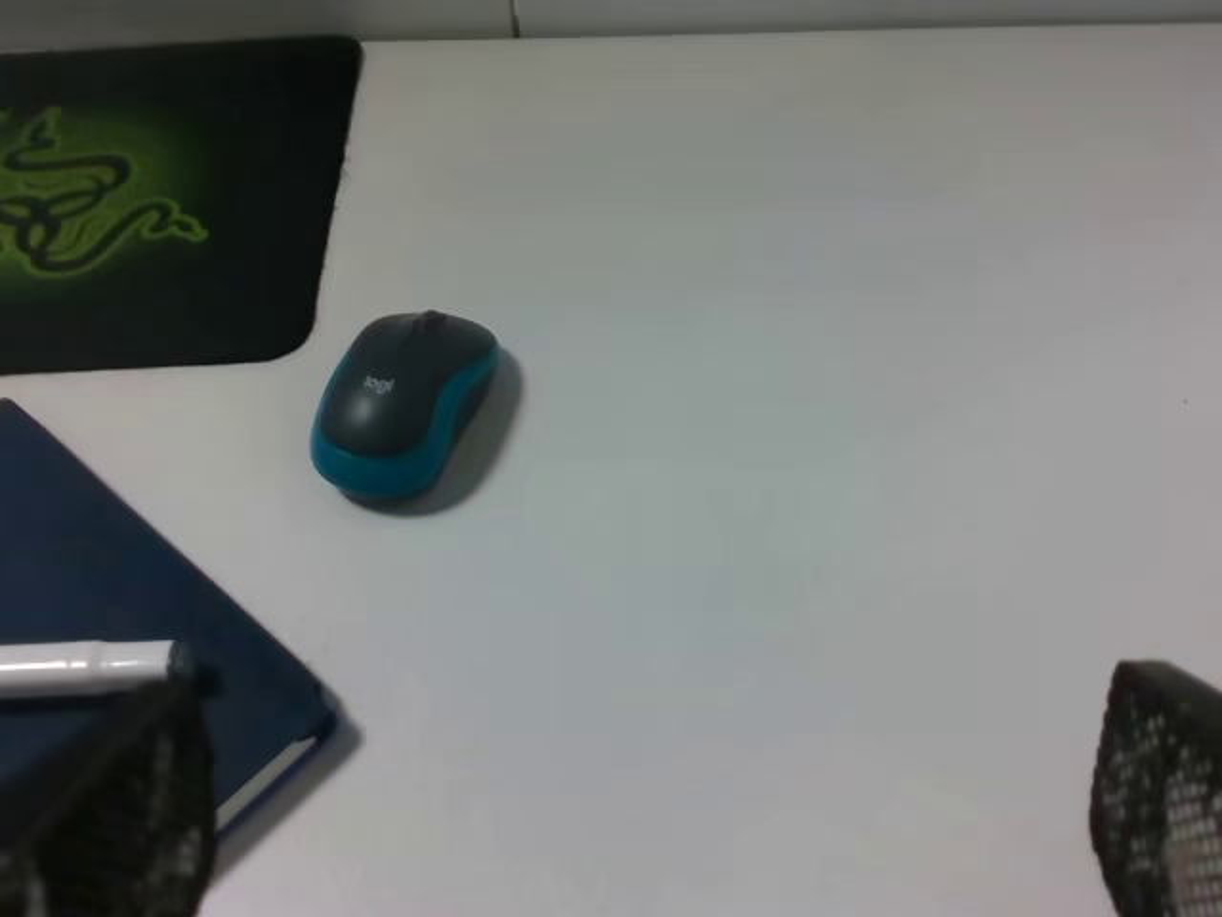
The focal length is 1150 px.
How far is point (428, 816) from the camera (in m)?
0.373
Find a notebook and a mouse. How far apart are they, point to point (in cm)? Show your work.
Notebook: at (113, 614), depth ≈ 41.4 cm
Mouse: at (403, 404), depth ≈ 43.1 cm
Gap across the image ≈ 12.6 cm
Depth gap = 43.1 - 41.4 = 1.7 cm
Total distance = √(gap across the image² + depth gap²) = √(12.6² + 1.7²) = 12.7 cm
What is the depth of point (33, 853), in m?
0.086
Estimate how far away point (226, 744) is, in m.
0.379
